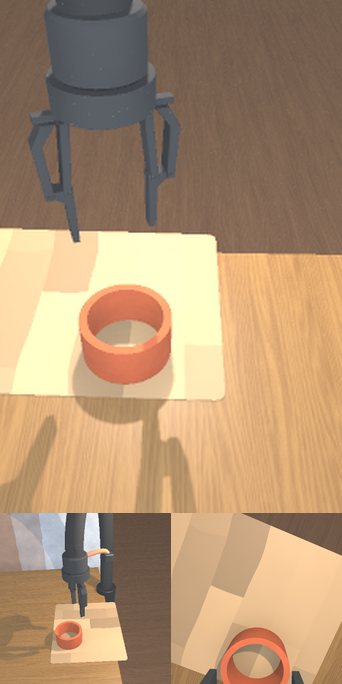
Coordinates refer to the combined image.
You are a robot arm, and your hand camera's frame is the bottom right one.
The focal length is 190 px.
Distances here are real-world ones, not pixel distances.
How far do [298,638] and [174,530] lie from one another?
0.805ft

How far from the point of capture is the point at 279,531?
10.97 inches

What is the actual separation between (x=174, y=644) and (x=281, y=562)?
0.685 feet

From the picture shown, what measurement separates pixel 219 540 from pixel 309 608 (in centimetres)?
16.9

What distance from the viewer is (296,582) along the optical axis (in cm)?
28.7

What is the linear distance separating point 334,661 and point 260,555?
0.20 meters

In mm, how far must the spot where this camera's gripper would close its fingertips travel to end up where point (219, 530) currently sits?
208

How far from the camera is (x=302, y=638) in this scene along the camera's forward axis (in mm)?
298

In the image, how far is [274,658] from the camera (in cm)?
30.4

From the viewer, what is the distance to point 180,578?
0.29m

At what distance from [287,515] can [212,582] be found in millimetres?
945

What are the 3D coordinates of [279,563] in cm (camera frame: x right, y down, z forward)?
(3.4, -5.2, 28.5)

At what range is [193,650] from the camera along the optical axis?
30.8cm

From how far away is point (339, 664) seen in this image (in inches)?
11.89

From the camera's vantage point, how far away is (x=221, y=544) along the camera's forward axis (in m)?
0.28

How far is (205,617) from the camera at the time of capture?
0.30m

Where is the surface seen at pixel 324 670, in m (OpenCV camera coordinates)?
(0.108, 0.115, 0.304)

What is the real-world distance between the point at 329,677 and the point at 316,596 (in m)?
0.13

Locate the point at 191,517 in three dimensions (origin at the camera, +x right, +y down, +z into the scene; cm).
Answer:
(-9.4, -11.6, 28.2)
